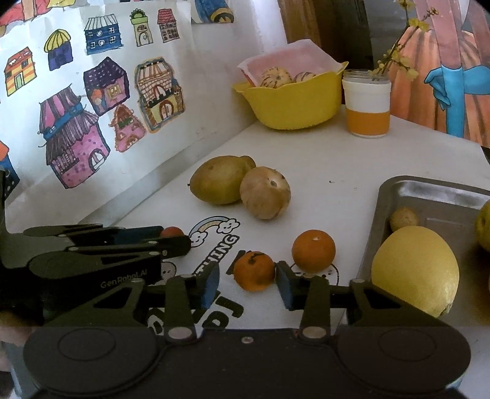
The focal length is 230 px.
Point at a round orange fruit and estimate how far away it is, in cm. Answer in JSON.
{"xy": [314, 248], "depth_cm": 15.6}
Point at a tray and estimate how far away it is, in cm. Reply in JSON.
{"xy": [427, 194], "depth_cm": 19.1}
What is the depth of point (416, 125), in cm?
34.3
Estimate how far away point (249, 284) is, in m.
0.154
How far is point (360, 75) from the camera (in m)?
0.285
